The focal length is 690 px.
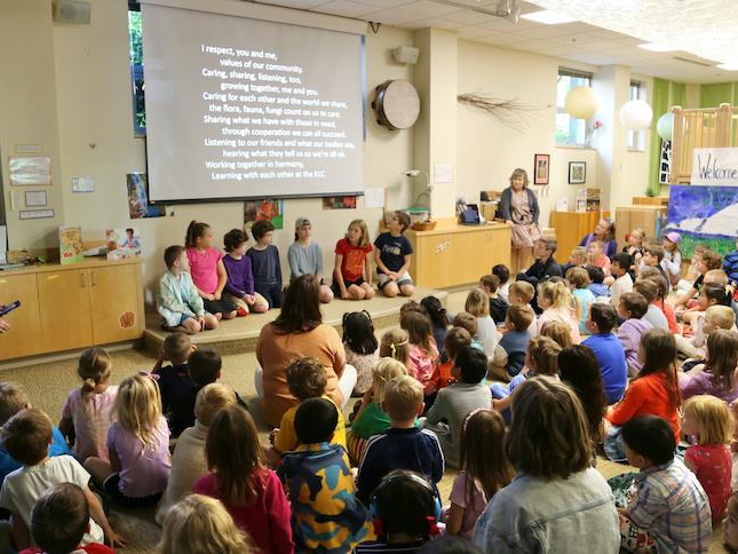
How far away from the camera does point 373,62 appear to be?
7.68 metres

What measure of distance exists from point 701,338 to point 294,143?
422 centimetres

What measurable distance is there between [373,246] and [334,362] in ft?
13.8

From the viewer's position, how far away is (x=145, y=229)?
20.7 ft

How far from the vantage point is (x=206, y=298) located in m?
5.97

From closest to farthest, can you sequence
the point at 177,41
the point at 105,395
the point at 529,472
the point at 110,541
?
the point at 529,472, the point at 110,541, the point at 105,395, the point at 177,41

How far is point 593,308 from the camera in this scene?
3.74 m

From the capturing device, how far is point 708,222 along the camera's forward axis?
8.38 metres

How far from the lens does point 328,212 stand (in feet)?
24.7

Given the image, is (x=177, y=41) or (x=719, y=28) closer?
(x=719, y=28)

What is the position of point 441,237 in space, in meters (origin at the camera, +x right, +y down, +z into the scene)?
(0.84, -0.46, 7.97)

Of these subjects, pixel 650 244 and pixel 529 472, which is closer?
pixel 529 472

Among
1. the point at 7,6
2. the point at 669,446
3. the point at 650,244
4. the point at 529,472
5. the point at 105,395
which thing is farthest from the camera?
the point at 650,244

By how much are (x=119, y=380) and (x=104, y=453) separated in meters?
1.86

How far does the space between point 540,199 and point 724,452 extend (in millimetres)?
7661

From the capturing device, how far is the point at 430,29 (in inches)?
307

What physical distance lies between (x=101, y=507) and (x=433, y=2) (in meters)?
5.63

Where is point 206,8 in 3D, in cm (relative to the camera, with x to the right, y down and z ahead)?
(-148, -245, 635)

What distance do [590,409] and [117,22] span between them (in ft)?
16.5

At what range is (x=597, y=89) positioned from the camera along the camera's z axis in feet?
35.0

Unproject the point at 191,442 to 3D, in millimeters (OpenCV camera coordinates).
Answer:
(-654, 610, 2570)

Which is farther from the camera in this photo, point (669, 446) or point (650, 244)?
point (650, 244)

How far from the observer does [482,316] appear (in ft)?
15.0
